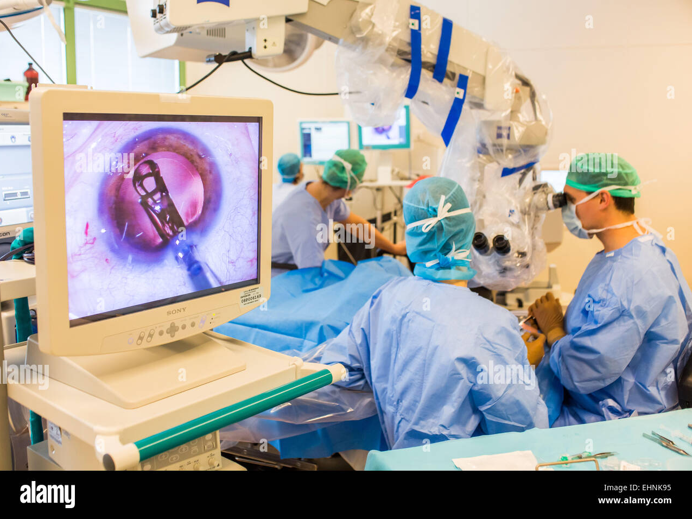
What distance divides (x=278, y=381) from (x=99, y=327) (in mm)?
336

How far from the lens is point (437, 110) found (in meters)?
1.87

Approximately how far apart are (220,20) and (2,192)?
0.75m

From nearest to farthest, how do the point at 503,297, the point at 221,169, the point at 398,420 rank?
the point at 221,169
the point at 398,420
the point at 503,297

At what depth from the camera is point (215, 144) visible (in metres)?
1.02

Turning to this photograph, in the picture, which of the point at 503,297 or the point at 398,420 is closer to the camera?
the point at 398,420

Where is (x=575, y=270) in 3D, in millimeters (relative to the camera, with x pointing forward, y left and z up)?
(3848, -1560, -72)

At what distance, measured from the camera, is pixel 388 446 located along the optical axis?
1.61 meters

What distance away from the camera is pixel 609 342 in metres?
1.58

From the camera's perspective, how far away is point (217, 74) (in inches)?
188

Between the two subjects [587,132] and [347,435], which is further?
[587,132]

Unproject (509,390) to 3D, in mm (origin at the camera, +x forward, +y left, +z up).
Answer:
(1310, -378, -303)

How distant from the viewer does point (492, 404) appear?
4.30 ft

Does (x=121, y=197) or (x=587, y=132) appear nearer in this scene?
(x=121, y=197)

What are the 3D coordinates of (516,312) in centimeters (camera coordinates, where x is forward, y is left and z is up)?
(224, -67, -21)

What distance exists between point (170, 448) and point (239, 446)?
1.34 metres

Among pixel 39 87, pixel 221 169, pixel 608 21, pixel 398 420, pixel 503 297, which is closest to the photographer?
pixel 39 87

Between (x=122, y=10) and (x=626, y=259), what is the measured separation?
4186 mm

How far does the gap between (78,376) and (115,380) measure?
2.4 inches

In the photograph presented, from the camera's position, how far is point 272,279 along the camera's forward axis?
2.47 metres

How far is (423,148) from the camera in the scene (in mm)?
4539

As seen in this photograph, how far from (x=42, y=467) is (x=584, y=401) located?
1.45 metres

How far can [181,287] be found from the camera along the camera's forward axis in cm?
101
